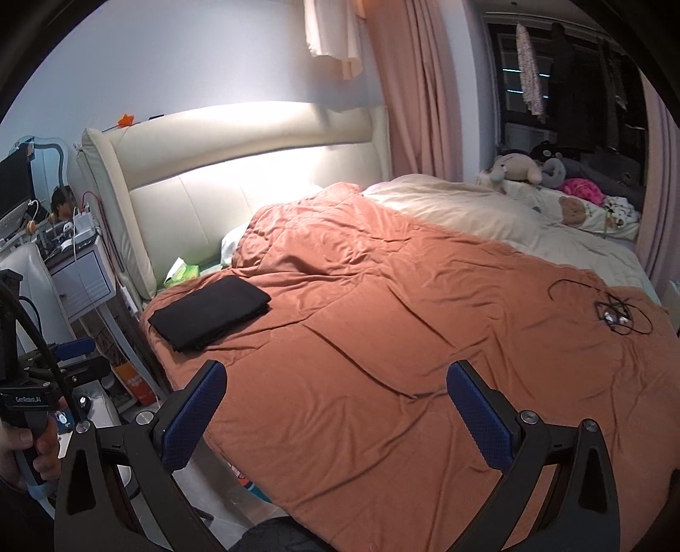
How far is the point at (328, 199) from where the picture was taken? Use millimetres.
1170 mm
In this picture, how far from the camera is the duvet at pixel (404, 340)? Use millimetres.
591 mm
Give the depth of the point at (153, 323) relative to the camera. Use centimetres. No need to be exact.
61 cm
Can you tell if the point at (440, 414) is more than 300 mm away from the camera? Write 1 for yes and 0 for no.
1
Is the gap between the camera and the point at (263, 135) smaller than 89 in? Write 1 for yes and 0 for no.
1
